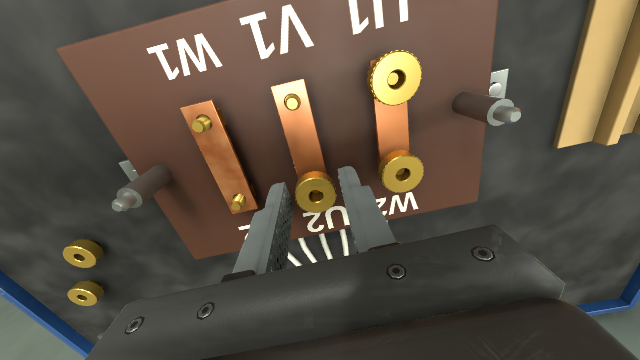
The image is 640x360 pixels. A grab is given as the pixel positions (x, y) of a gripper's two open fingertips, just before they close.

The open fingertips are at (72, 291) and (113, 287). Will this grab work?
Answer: Yes

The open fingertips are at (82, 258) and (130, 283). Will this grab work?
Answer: No

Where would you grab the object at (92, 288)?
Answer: [[66, 276], [114, 298]]

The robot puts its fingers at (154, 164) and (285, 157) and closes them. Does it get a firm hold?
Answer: No

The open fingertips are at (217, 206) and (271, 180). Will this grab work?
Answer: Yes

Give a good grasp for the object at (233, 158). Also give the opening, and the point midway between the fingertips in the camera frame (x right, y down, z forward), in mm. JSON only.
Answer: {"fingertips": [[197, 166], [257, 151]], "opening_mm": 43, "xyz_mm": [-64, -14, 157]}

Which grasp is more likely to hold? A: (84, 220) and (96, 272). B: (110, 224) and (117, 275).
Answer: A

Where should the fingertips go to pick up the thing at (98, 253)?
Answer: [[63, 232], [114, 262]]

